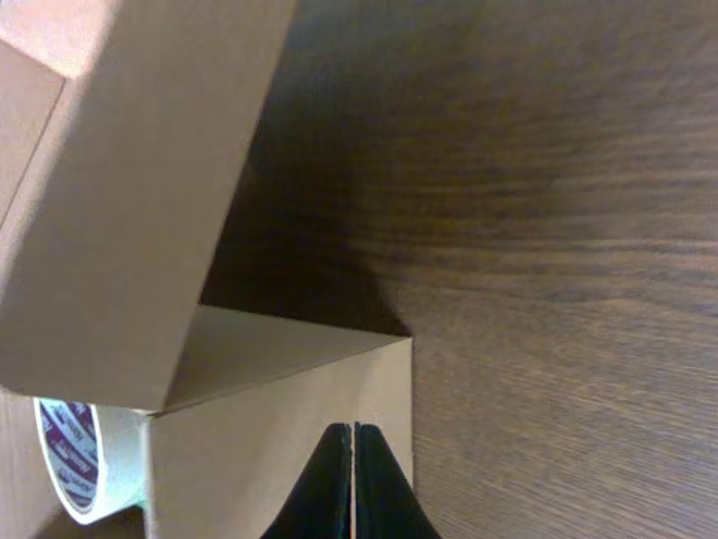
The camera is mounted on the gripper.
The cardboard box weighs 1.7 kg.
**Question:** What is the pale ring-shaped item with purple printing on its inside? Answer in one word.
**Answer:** Tape

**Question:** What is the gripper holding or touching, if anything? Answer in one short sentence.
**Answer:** The gripper doesn't appear to be holding anything.

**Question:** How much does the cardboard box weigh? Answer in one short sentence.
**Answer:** The cardboard box weighs 1.7 kg.

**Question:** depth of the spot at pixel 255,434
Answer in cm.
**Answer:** 13.6 cm.

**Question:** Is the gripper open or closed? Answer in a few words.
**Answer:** Closed, or very nearly

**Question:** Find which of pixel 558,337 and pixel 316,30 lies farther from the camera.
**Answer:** Pixel 316,30.

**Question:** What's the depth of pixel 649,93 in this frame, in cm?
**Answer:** 12.5 cm.

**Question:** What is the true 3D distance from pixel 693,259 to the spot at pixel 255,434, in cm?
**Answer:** 12.4 cm.

